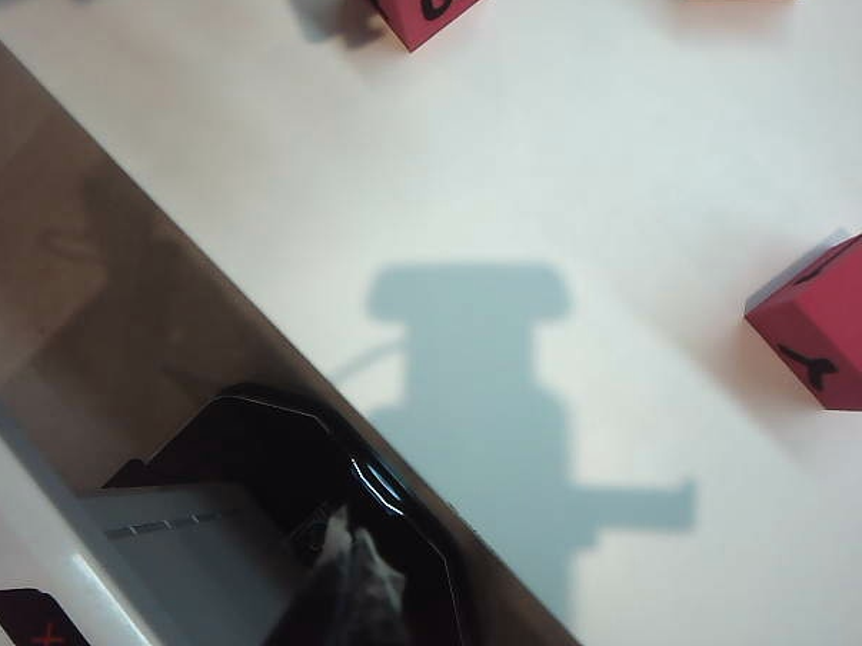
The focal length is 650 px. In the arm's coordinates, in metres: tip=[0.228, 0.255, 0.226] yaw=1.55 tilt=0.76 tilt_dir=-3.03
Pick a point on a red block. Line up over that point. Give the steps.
Red block: pixel (809, 320)
Going straight down, the gripper lands at: (451, 474)
Gap right in the image ≈ 0.132 m
Gap up in the image ≈ 0.061 m
Image right, in the arm's axes = (cos(yaw), sin(yaw)) = (cos(1.55), sin(1.55)) = (0.021, 1.000)
Image up, in the arm's axes = (-sin(yaw), cos(yaw)) = (-1.000, 0.021)
Move = gap right × image right + gap up × image up = 0.132 × (0.021, 1.000) + 0.061 × (-1.000, 0.021) = (-0.058, 0.133) m
Goal = tip + move = (0.228, 0.255) + (-0.058, 0.133) = (0.170, 0.388) m
Length of the move = √((-0.058)² + 0.133²) = 0.145 m
Lined up already (within 0.02 m)? 0.145 ≥ 0.02, so no
